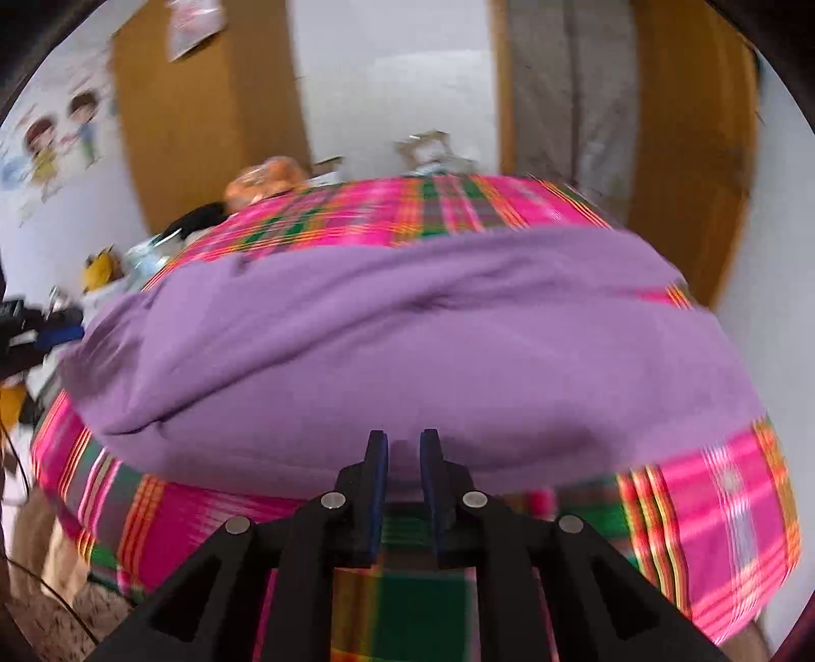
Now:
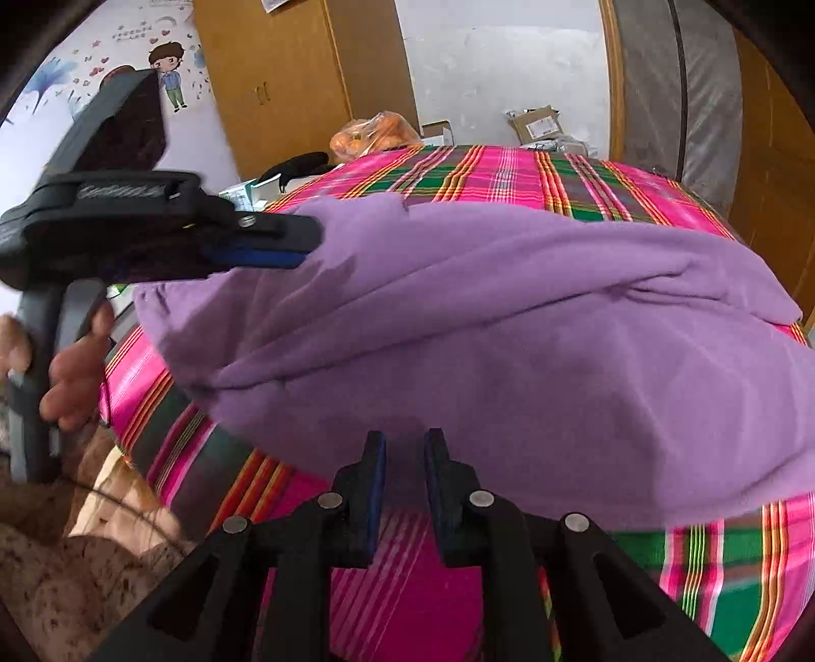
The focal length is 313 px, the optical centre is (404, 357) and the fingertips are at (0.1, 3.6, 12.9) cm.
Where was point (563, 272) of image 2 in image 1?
[358, 300]
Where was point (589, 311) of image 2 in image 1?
[393, 327]
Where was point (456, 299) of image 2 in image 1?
[268, 340]
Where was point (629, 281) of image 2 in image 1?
[430, 293]
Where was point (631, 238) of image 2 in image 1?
[448, 252]
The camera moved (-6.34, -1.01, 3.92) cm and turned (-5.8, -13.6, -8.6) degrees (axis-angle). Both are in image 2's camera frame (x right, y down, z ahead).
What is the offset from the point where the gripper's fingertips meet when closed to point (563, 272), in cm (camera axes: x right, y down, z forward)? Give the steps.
Match in image 1: (358, 300)
Lens distortion: too large to triangulate
Estimated depth ~ 15.6 cm
Right of the camera ~ 9.0 cm
Down from the camera ~ -4.8 cm
Offset = (right, down, depth) - fingertips = (9.0, -4.8, 15.6) - (0.1, 3.6, 12.9) = (8.9, -8.4, 2.7) cm
Is that point where the fingertips would close? no
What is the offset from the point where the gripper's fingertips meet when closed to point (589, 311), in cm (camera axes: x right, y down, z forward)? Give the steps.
Match in image 1: (393, 327)
Lens distortion: too large to triangulate
Estimated depth ~ 16.1 cm
Right of the camera ~ 11.0 cm
Down from the camera ~ -2.7 cm
Offset = (right, down, depth) - fingertips = (11.0, -2.7, 16.1) - (0.1, 3.6, 12.9) = (10.9, -6.3, 3.2) cm
Is that point where the fingertips would close? no
